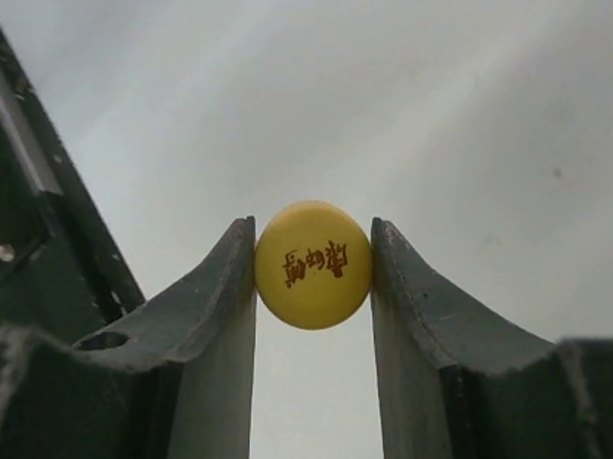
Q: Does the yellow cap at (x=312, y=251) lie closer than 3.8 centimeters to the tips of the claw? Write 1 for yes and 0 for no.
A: 1
